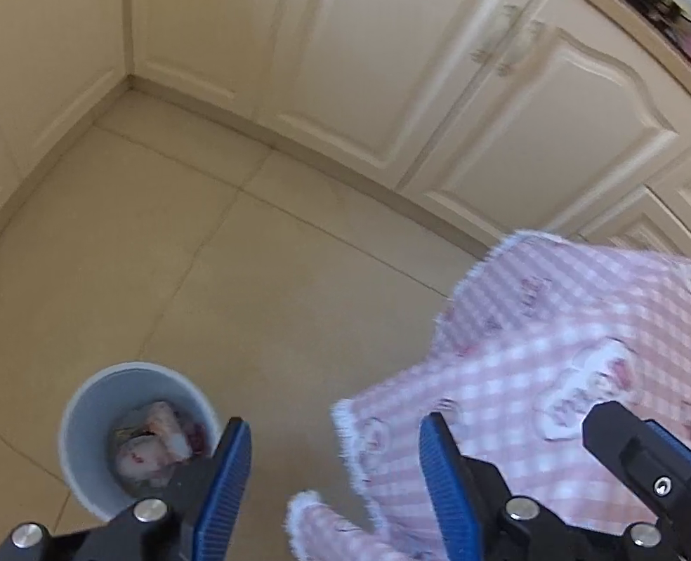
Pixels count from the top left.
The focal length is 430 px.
**Question:** Looking at this photo, what's the depth of point [315, 557], in m?
**Answer:** 0.42

**Question:** Estimate the distance that separates point [315, 557] and point [187, 156]. Answer in m.
**Answer:** 0.95

**Question:** Could you work out the distance between point [384, 245] and point [533, 272], in m?
**Answer:** 0.59

**Question:** How far does the camera sit from point [384, 245], in m?
**Answer:** 1.09

**Question:** camera to point [203, 91] distance pls
Answer in m.
**Answer:** 0.98

**Question:** between point [187, 156] and point [68, 461] which is further from camera
**Answer:** point [187, 156]

**Question:** Compute the depth of point [356, 38] in camera coordinates. Answer in m.
**Answer:** 0.74

